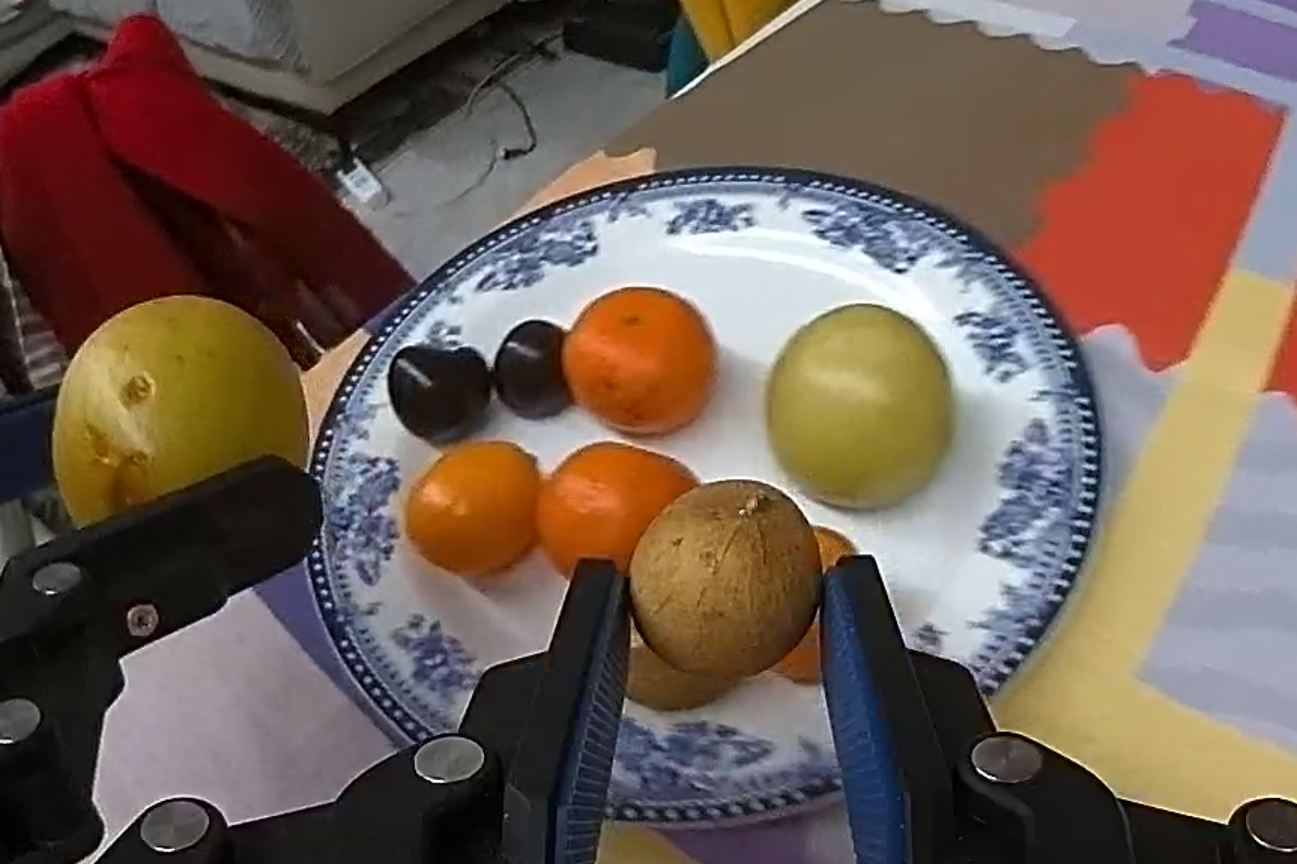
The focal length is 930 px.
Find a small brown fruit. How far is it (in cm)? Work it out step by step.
Position in the image: (722, 579)
Edges: (725, 481), (725, 676)
Span in the image = 676 - 481 = 195 px
Actual span ≈ 2.6 cm
Distance from the camera = focal length * actual span / span in the image = 930 * 2.6 / 195 = 12.4 cm
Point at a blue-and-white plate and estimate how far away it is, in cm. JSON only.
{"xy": [980, 552], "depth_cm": 21.1}
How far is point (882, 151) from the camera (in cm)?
35.0
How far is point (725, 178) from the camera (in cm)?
32.2
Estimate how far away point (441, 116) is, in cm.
193.4
